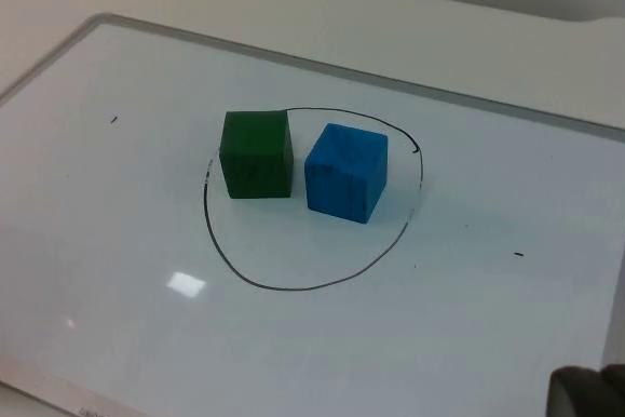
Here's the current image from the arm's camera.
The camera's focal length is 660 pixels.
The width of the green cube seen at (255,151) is 6 cm.
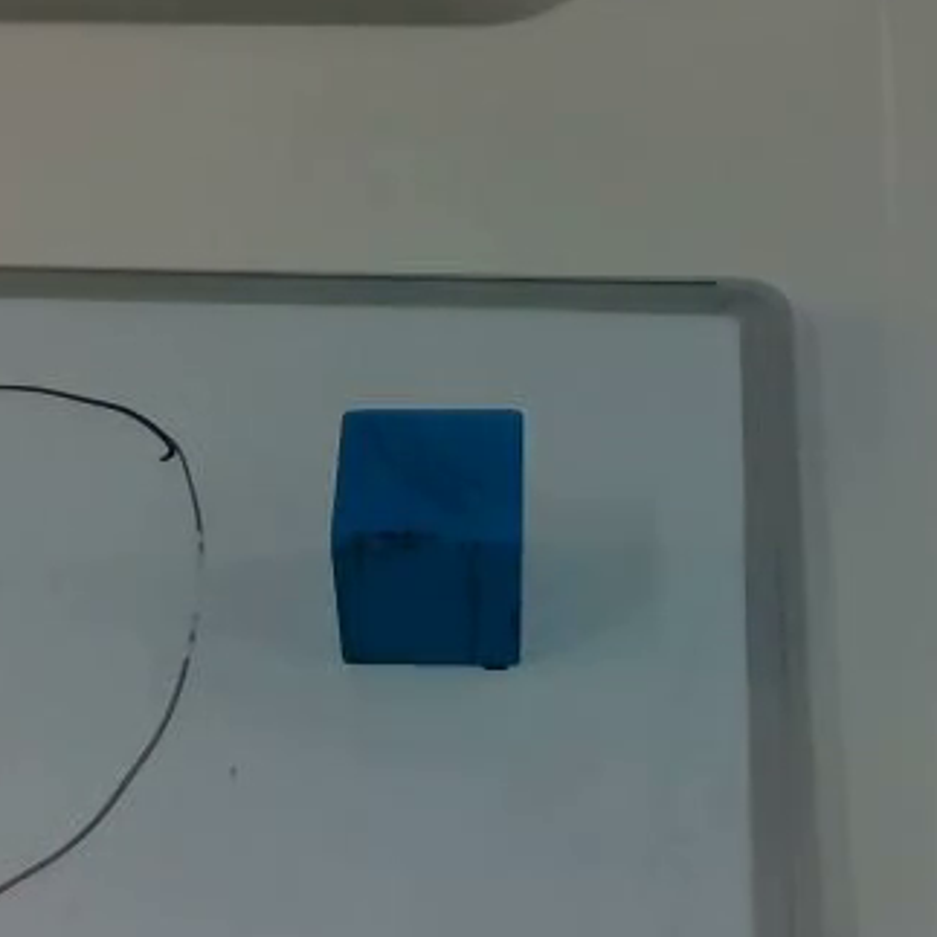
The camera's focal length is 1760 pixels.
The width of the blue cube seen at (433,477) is 5 cm.
